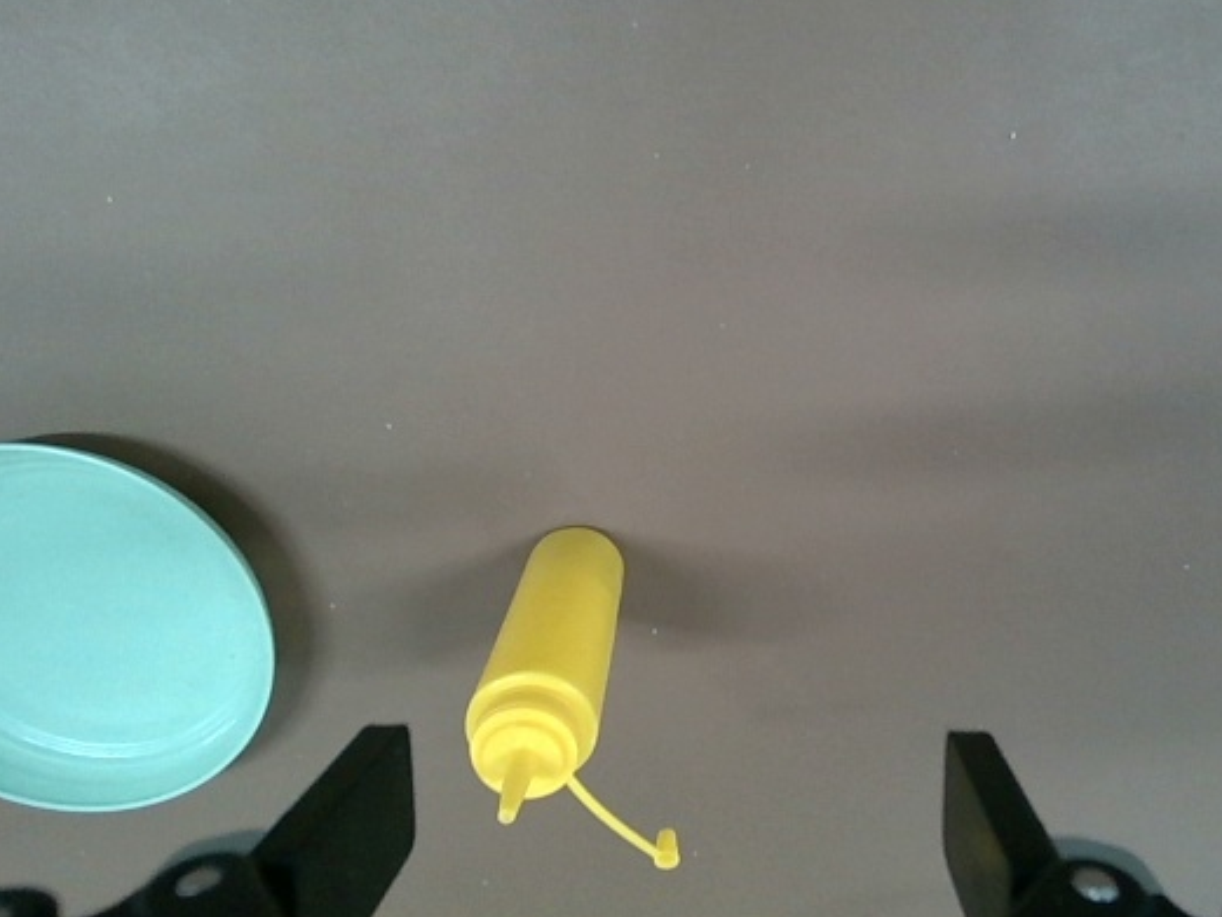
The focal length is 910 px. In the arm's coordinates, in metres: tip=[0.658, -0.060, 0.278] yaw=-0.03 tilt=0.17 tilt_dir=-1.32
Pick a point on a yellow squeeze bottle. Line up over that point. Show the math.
Yellow squeeze bottle: pixel (540, 693)
Going straight down, the gripper lands at: (688, 385)
Offset right in the image ≈ -0.056 m
Offset up in the image ≈ -0.080 m
Image right, in the arm's axes = (cos(yaw), sin(yaw)) = (cos(-0.03), sin(-0.03)) = (1.000, -0.030)
Image up, in the arm's axes = (-sin(yaw), cos(yaw)) = (0.030, 1.000)
Move = offset right × image right + offset up × image up = -0.056 × (1.000, -0.030) + (-0.080) × (0.030, 1.000) = (-0.058, -0.078) m
New position = tip + move = (0.658, -0.060) + (-0.058, -0.078) = (0.600, -0.138) m
Distance to move = √((-0.058)² + (-0.078)²) = 0.097 m
Lined up before moving (within 0.02 m)? 0.097 ≥ 0.02, so no
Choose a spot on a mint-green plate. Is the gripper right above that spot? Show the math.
Mint-green plate: pixel (127, 610)
Going straight down, the gripper lands at: (688, 385)
Offset right in the image ≈ -0.281 m
Offset up in the image ≈ -0.107 m
Image right, in the arm's axes = (cos(yaw), sin(yaw)) = (cos(-0.03), sin(-0.03)) = (1.000, -0.030)
Image up, in the arm's axes = (-sin(yaw), cos(yaw)) = (0.030, 1.000)
Move = offset right × image right + offset up × image up = -0.281 × (1.000, -0.030) + (-0.107) × (0.030, 1.000) = (-0.284, -0.099) m
New position = tip + move = (0.658, -0.060) + (-0.284, -0.099) = (0.374, -0.159) m
Distance to move = √((-0.284)² + (-0.099)²) = 0.301 m
Lined up (within 0.02 m)? 0.301 ≥ 0.02, so no
